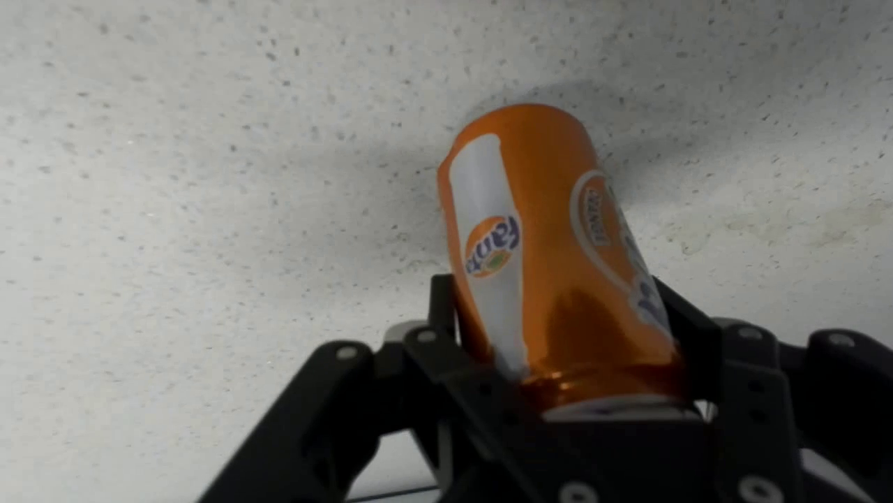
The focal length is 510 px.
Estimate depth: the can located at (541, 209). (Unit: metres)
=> 0.143 metres.
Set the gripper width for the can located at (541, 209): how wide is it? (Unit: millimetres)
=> 54 millimetres.
